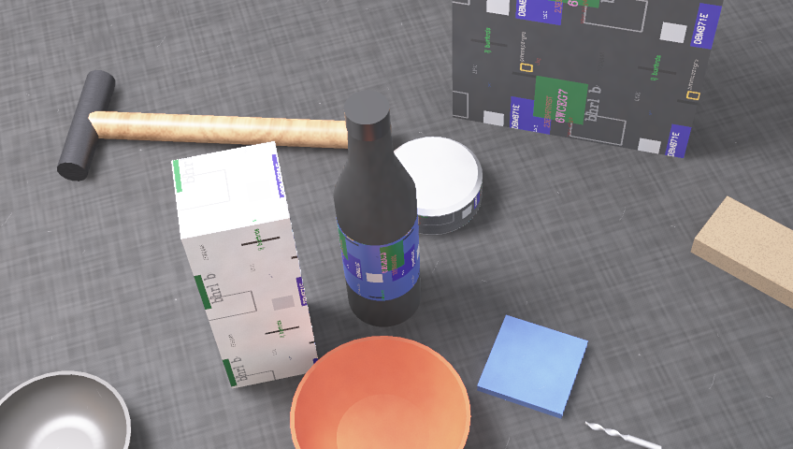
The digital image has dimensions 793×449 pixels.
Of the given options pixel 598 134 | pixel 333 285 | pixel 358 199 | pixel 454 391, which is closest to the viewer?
pixel 358 199

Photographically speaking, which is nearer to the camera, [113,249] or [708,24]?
[708,24]

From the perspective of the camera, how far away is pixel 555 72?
967mm

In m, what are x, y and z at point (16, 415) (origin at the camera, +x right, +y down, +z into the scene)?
(-0.289, 0.145, 0.875)

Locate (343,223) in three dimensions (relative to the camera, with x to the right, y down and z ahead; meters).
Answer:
(-0.038, -0.001, 0.826)

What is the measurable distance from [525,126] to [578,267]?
0.153 m

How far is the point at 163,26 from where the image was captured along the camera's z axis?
1.135 meters

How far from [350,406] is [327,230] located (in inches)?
6.71

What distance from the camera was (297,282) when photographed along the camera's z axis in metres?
0.799

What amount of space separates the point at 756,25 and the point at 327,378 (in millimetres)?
552

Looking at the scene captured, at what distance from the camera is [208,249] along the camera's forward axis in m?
0.746

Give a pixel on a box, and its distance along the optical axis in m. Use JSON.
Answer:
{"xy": [245, 262], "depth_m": 0.766}

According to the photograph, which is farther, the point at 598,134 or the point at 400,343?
the point at 598,134

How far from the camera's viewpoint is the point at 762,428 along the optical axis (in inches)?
33.81

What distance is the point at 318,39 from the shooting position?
111.5 centimetres

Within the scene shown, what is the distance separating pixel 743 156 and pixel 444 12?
320 mm

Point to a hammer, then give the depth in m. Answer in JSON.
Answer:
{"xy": [178, 128], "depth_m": 1.027}

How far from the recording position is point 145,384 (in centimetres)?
90.3

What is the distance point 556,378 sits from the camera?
2.893ft
